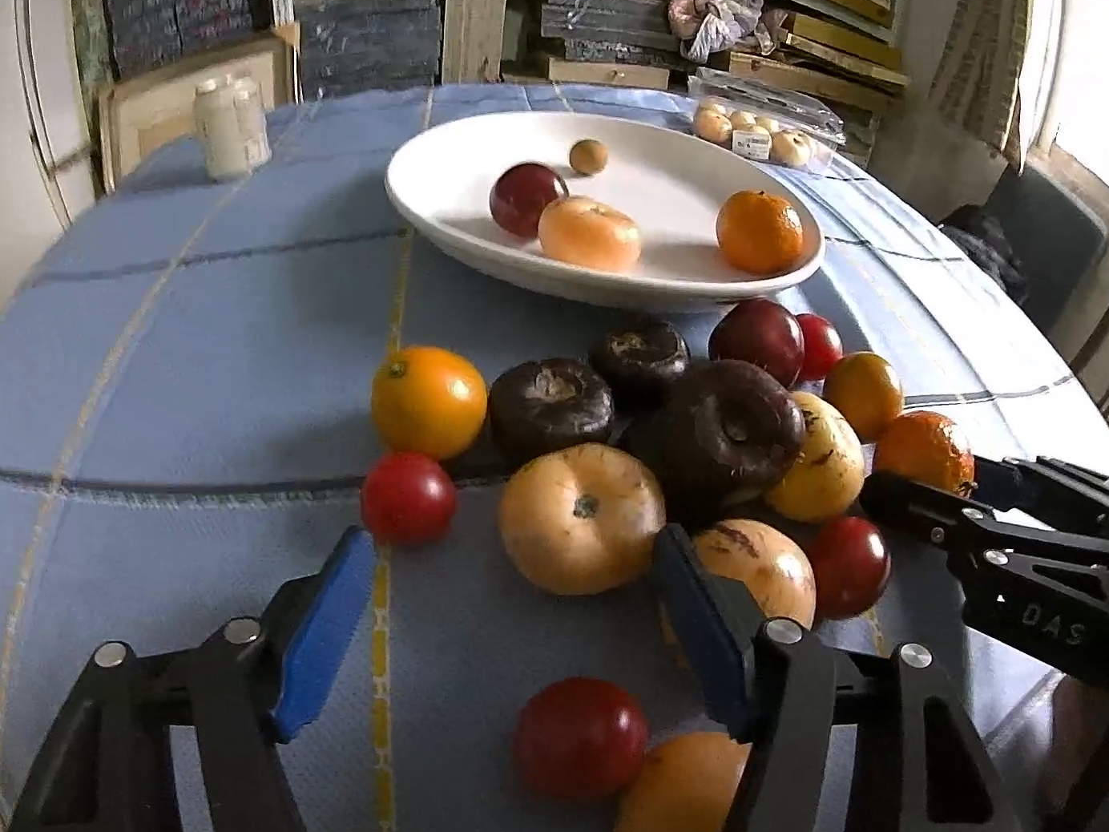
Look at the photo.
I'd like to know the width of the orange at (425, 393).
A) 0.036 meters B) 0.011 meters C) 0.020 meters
A

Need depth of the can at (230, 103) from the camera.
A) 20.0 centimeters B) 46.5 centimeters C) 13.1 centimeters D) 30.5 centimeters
D

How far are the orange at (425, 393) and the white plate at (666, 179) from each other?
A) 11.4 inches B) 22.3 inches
A

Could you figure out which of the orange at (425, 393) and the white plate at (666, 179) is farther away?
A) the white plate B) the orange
A

